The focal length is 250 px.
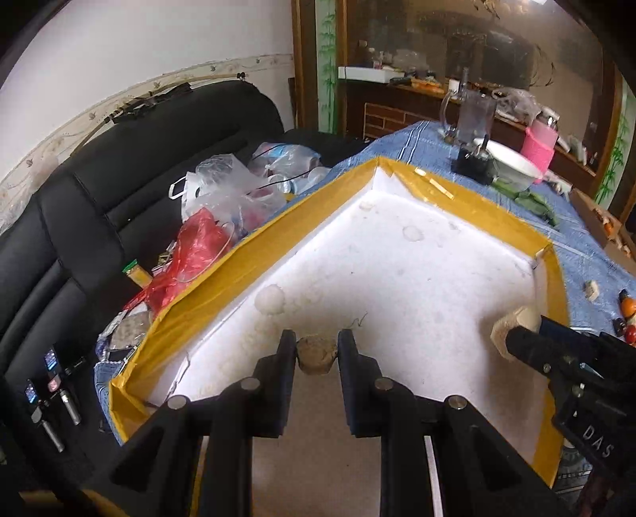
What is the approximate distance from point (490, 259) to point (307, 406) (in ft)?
0.711

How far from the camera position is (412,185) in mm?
245

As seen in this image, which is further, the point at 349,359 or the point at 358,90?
the point at 358,90

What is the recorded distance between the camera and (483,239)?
0.221m

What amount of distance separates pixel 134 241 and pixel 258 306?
0.658 metres

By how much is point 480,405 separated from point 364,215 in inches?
7.73

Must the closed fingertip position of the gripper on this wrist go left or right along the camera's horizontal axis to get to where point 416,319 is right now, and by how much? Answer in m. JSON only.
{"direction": "right", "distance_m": 0.072}

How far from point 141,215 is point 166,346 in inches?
27.43

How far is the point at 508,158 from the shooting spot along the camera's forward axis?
33.1 centimetres

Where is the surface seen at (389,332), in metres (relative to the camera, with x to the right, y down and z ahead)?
(0.050, 0.039, 0.156)

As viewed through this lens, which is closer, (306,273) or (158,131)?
(306,273)

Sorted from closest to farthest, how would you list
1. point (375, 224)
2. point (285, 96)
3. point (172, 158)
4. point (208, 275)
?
point (208, 275)
point (375, 224)
point (172, 158)
point (285, 96)

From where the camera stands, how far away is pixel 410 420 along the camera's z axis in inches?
2.33

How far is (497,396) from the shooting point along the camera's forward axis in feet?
0.386

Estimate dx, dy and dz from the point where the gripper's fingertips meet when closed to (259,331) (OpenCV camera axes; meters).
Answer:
(-0.036, 0.002, 0.020)

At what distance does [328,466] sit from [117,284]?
74.2 centimetres

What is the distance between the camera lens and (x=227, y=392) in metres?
0.072

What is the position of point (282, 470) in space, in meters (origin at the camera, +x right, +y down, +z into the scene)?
(-0.018, 0.107, 0.100)

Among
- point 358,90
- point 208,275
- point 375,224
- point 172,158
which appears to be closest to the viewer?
point 208,275

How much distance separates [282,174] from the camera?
726 millimetres

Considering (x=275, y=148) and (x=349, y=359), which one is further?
(x=275, y=148)

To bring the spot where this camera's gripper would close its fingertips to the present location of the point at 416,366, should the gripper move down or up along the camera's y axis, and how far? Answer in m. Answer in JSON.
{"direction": "down", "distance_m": 0.025}

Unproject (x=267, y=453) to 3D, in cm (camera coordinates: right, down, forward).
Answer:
(-2.7, 9.9, 10.7)

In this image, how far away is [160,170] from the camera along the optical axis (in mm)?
616

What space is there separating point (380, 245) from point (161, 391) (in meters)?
0.199

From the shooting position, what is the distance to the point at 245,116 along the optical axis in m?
0.816

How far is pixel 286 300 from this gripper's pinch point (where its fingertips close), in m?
0.045
